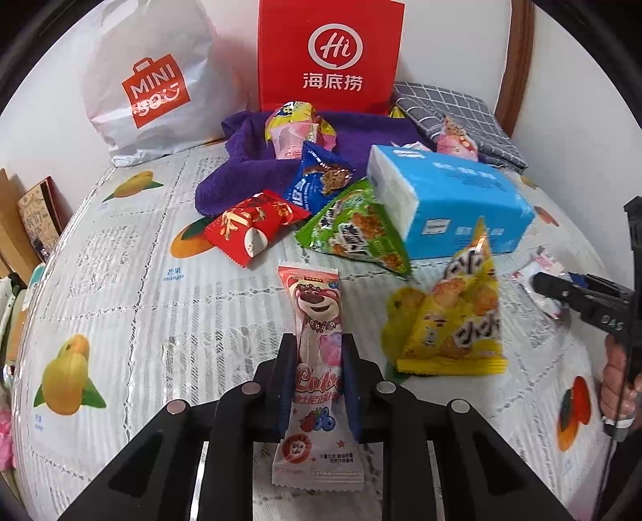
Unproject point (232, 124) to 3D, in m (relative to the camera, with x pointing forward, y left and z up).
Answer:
(0.294, 0.122, 0.226)

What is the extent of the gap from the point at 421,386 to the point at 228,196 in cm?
19.9

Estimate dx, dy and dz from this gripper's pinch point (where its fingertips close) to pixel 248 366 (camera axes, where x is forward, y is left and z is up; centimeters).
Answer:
(-0.9, 3.6, -1.2)

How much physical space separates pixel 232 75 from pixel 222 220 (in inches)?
11.32

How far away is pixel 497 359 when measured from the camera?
11.3 centimetres

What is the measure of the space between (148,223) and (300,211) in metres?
0.147

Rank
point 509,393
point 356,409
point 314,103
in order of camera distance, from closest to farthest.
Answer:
point 356,409, point 509,393, point 314,103

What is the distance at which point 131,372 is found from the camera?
10.7 centimetres

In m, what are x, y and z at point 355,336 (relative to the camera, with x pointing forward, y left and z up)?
(0.137, -0.022, -0.033)

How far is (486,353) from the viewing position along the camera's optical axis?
11.1cm

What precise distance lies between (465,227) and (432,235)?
1.26 inches

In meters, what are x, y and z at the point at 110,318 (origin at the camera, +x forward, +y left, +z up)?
(0.127, 0.145, -0.028)

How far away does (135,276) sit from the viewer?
0.151 m

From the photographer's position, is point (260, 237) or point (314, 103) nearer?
point (260, 237)

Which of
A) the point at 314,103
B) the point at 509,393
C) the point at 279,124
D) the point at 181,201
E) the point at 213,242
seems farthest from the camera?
the point at 314,103

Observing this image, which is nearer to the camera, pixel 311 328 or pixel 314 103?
pixel 311 328

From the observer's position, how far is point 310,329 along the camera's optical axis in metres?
0.114

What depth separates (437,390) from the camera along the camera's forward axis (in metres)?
0.114

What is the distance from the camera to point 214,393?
0.357 ft

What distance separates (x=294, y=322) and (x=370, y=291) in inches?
2.13

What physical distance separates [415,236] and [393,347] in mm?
77

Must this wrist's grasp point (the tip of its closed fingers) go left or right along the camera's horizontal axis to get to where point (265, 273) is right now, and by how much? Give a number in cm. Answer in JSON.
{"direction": "left", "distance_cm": 3.4}

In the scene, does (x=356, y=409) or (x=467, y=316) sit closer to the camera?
(x=356, y=409)

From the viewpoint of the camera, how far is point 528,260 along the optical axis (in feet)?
0.648

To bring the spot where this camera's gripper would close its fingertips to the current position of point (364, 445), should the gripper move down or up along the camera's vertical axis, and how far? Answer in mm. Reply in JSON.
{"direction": "down", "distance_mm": 45}

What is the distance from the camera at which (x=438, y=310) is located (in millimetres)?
115

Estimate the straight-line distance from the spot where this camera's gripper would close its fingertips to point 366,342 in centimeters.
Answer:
2.9
